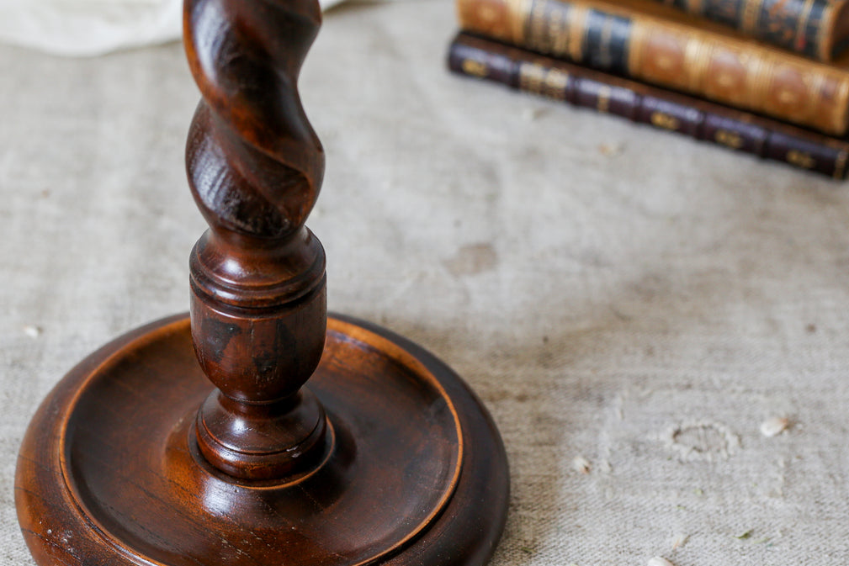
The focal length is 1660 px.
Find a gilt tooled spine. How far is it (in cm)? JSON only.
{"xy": [650, 107], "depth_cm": 65.0}
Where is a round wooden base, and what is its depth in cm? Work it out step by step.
Position in the image: (260, 535)
Opposite edges: (19, 502), (505, 502)
Span in the image = 505 - 19 = 486 px
True span ≈ 13.5 cm
Distance from the camera = focal length * true span / span in the image = 1660 * 13.5 / 486 = 46.1 cm
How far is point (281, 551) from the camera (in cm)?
45.2
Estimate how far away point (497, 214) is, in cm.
61.8
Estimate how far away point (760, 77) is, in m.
0.62
